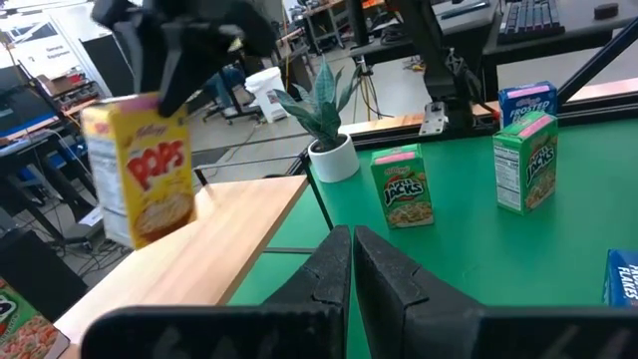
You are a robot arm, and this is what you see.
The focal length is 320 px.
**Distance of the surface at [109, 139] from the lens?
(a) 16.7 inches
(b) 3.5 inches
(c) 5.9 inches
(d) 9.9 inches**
(d)

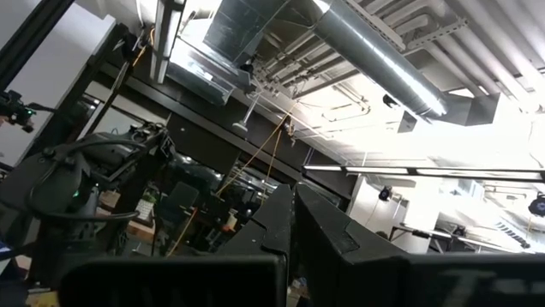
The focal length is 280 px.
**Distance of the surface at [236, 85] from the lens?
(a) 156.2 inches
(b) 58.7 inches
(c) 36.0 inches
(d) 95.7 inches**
(a)

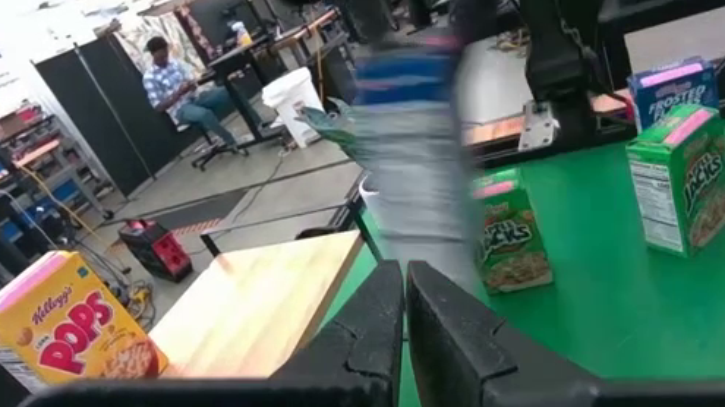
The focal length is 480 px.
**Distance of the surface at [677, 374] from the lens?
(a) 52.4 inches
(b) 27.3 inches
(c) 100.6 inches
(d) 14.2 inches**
(d)

